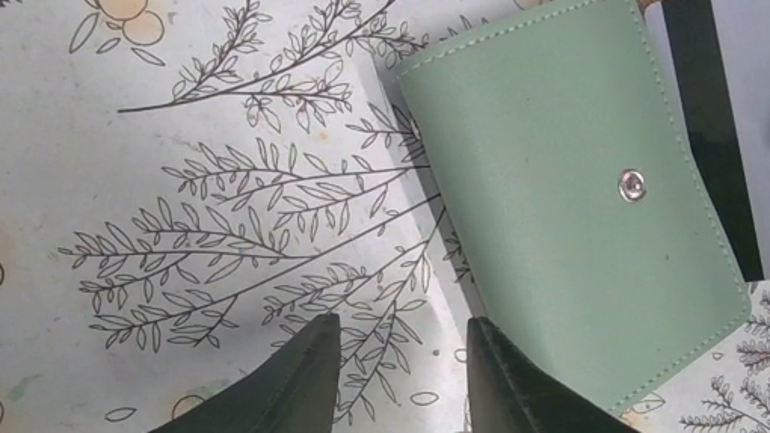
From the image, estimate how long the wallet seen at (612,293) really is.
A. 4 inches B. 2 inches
A
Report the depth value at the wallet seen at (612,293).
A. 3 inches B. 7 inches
B
